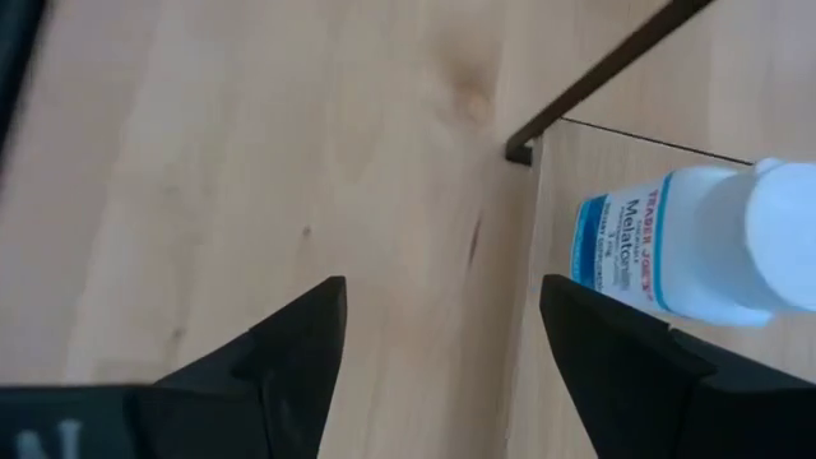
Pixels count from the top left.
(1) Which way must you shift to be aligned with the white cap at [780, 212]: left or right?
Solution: Right.
